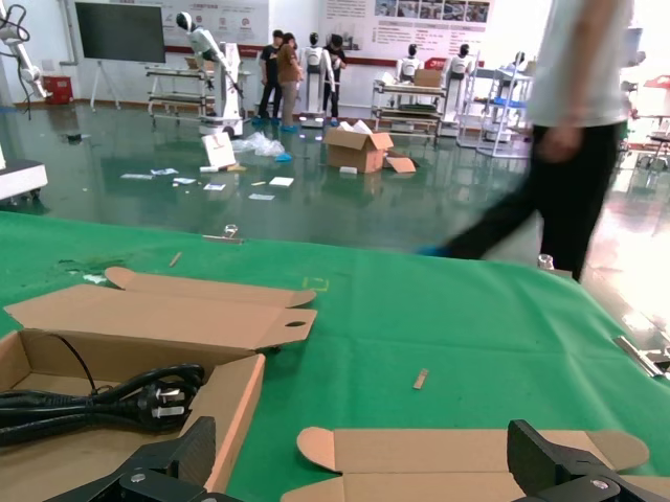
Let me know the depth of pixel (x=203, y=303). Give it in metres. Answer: 0.514 m.
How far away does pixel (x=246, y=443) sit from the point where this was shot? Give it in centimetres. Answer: 35.6 cm.
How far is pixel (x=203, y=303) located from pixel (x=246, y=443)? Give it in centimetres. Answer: 20.8 cm.
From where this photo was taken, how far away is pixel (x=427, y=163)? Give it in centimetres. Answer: 461.6 cm.
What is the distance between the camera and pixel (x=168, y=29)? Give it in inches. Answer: 213.4 in.
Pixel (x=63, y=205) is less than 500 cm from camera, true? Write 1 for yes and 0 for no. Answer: 1
